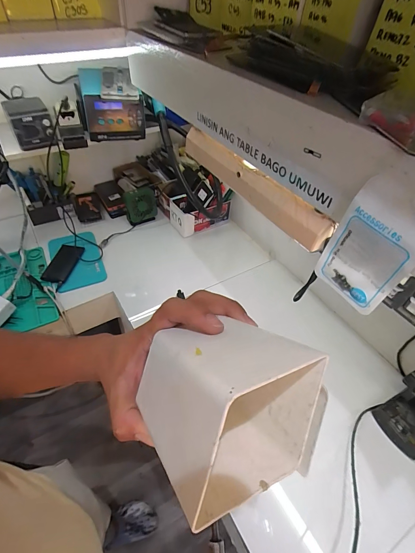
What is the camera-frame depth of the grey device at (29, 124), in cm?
73.9
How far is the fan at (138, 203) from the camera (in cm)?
102.6
